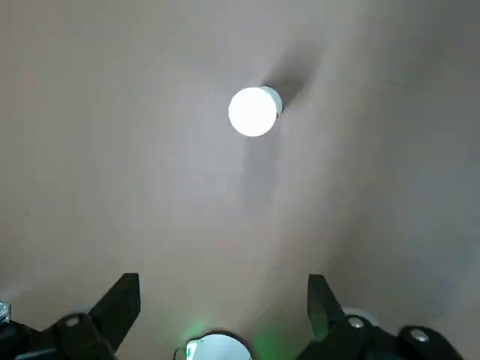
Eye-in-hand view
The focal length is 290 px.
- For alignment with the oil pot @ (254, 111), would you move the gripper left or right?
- Right!
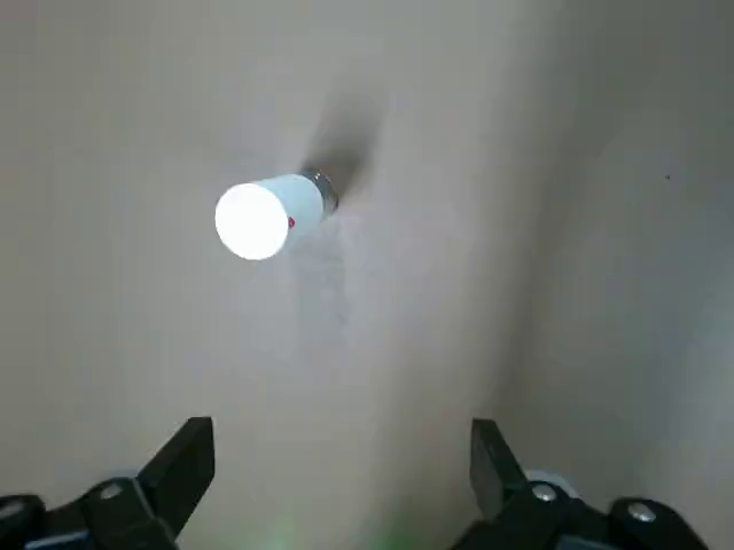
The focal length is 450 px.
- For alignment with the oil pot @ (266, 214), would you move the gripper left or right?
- Left!
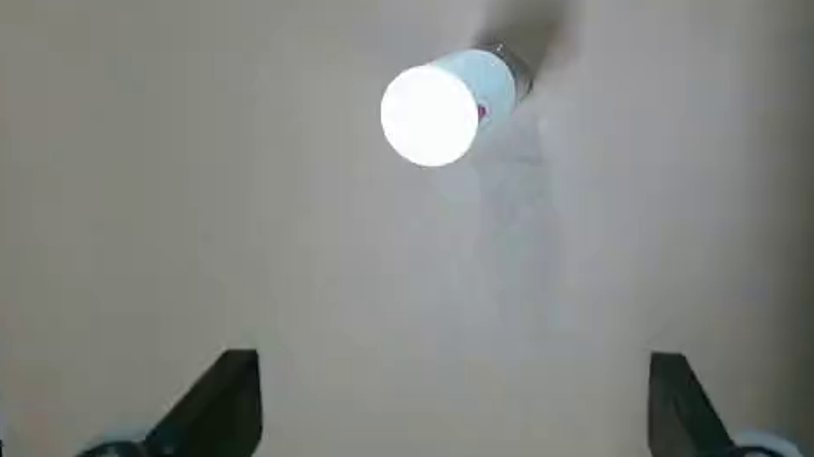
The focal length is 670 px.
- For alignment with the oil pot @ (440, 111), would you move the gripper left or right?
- Left!
